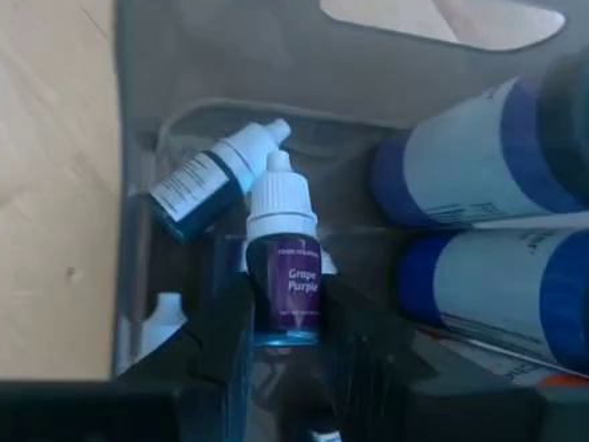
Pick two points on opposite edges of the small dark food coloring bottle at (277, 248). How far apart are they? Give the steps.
Real size ≈ 1.7 cm
Opposite edges: (246, 248), (320, 248)
Apparent size = 320 − 246 = 74 px
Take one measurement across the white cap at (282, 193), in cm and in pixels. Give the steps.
Real size ≈ 1.3 cm
Opposite edges: (252, 196), (308, 192)
Apparent size = √((308 − 252)² + (196 − 192)²) = 56 px
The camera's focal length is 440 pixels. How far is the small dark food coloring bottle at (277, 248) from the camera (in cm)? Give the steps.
Depth = focal length × real size / apparent size = 440 × 1.7 / 74 = 10.1 cm
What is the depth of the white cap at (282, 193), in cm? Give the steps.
Depth = focal length × real size / apparent size = 440 × 1.3 / 56 = 10.2 cm
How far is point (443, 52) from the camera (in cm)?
17.1
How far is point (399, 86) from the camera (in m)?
0.165
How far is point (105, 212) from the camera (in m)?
0.139
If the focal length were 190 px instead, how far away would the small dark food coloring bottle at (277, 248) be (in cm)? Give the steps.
Depth = focal length × real size / apparent size = 190 × 1.7 / 74 = 4.4 cm
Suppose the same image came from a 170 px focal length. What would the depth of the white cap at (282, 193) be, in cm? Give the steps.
Depth = focal length × real size / apparent size = 170 × 1.3 / 56 = 3.9 cm
